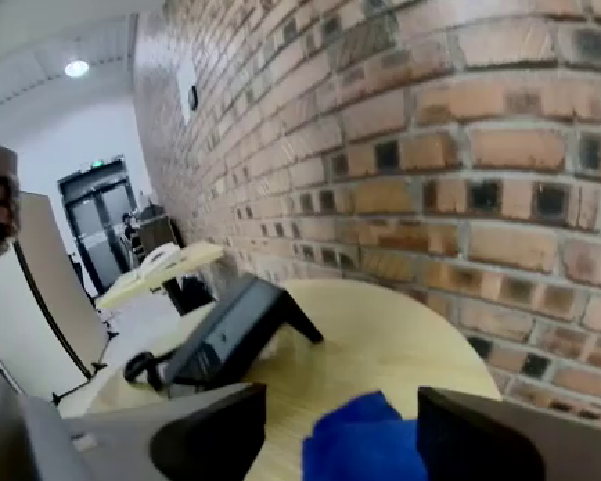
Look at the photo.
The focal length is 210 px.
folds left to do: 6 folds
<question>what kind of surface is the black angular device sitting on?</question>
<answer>a light wood tabletop</answer>
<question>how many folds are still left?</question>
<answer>There are 6 folds left to do.</answer>
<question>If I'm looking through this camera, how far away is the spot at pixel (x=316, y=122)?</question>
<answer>About 38.9 cm</answer>
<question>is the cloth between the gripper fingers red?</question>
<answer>No, the cloth between the fingers is blue.</answer>
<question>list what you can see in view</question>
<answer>brick wall, wooden table, black device, blue cloth, glass doors</answer>
